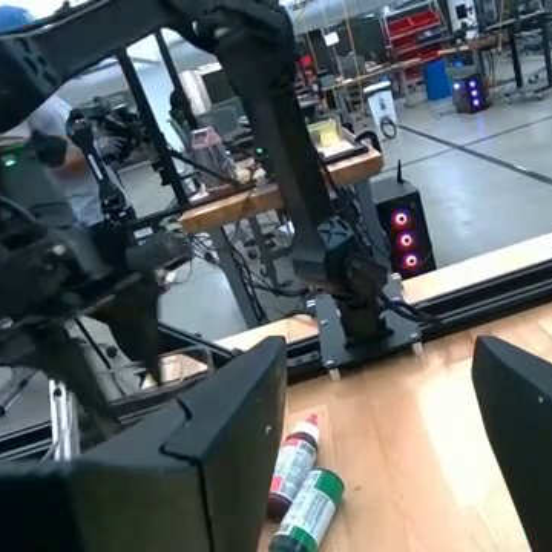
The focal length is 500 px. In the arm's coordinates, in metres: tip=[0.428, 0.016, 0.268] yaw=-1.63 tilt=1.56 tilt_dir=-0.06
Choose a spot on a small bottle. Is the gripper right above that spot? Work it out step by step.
Small bottle: at (299, 450)
Going straight down, the gripper lands: below the image
Offset right in the image: about -0.127 m
Offset up in the image: about 0.282 m
Image right, in the arm's axes = (cos(yaw), sin(yaw)) = (cos(-1.63), sin(-1.63)) = (-0.059, -0.998)
Image up, in the arm's axes = (-sin(yaw), cos(yaw)) = (0.998, -0.059)
Move = offset right * image right + offset up * image up = -0.127 * (-0.059, -0.998) + 0.282 * (0.998, -0.059) = (0.289, 0.110) m
New position = tip + move = (0.428, 0.016) + (0.289, 0.110) = (0.717, 0.126) m
Length of the move = sqrt(0.289^2 + 0.110^2) = 0.309 m
Lined up (within 0.02 m)? 0.309 >= 0.02, so no
